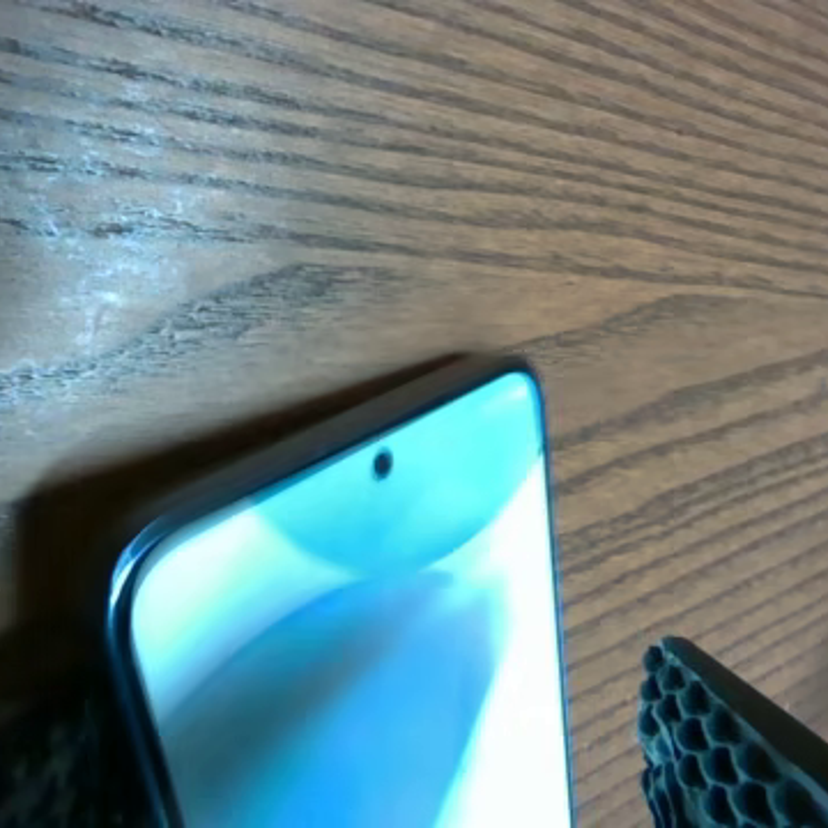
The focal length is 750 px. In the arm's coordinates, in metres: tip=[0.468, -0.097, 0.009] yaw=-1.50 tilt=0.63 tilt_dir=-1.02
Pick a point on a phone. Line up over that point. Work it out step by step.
Phone: at (336, 645)
Where the gripper would land: (369, 675)
Offset right in the image ≈ -0.005 m
Offset up in the image ≈ 0.005 m
Image right, in the arm's axes = (cos(yaw), sin(yaw)) = (cos(-1.50), sin(-1.50)) = (0.071, -0.997)
Image up, in the arm's axes = (-sin(yaw), cos(yaw)) = (0.997, 0.071)
Move = offset right × image right + offset up × image up = -0.005 × (0.071, -0.997) + 0.005 × (0.997, 0.071) = (0.005, 0.005) m
Goal = tip + move = (0.468, -0.097) + (0.005, 0.005) = (0.473, -0.092) m
Length of the move = √(0.005² + 0.005²) = 0.007 m
Lined up to begin with (within 0.02 m)? 0.007 < 0.02, so yes
